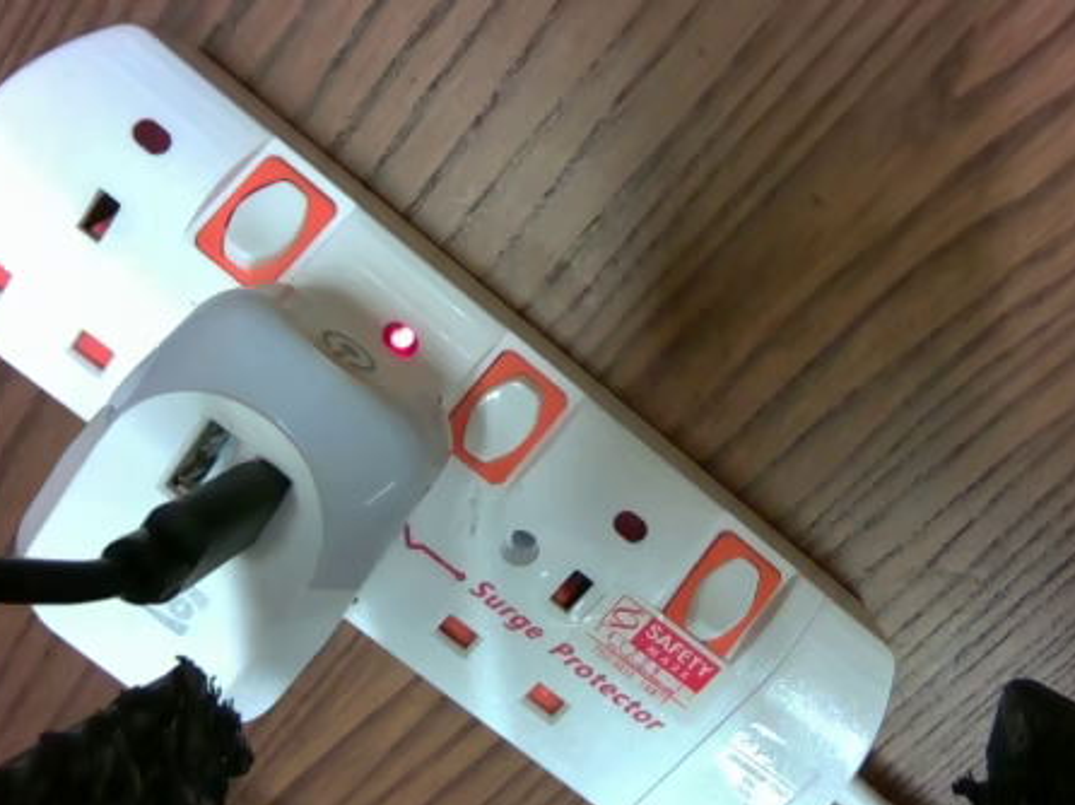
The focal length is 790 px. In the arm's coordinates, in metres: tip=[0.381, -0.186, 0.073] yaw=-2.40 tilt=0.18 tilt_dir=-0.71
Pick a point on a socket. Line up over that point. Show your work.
Socket: at (647, 601)
Going straight down, the gripper lands at: (622, 544)
Error right in the image ≈ 0.005 m
Error up in the image ≈ -0.011 m
Image right, in the arm's axes = (cos(yaw), sin(yaw)) = (cos(-2.40), sin(-2.40)) = (-0.737, -0.675)
Image up, in the arm's axes = (-sin(yaw), cos(yaw)) = (0.675, -0.737)
Move = error right · image right + error up · image up = 0.005 · (-0.737, -0.675) + (-0.011) · (0.675, -0.737) = (-0.011, 0.005) m
New position = tip + move = (0.381, -0.186) + (-0.011, 0.005) = (0.370, -0.181) m
Length of the move = √((-0.011)² + 0.005²) = 0.012 m
Lined up to begin with (within 0.02 m)? 0.012 < 0.02, so yes
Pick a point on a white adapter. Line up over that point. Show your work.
White adapter: at (348, 415)
Going straight down, the gripper lands at: (622, 544)
Error right in the image ≈ -0.039 m
Error up in the image ≈ 0.032 m
Image right, in the arm's axes = (cos(yaw), sin(yaw)) = (cos(-2.40), sin(-2.40)) = (-0.737, -0.675)
Image up, in the arm's axes = (-sin(yaw), cos(yaw)) = (0.675, -0.737)
Move = error right · image right + error up · image up = -0.039 · (-0.737, -0.675) + 0.032 · (0.675, -0.737) = (0.050, 0.003) m
New position = tip + move = (0.381, -0.186) + (0.050, 0.003) = (0.431, -0.183) m
Length of the move = √(0.050² + 0.003²) = 0.050 m
Lined up to begin with (within 0.02 m)? 0.050 ≥ 0.02, so no
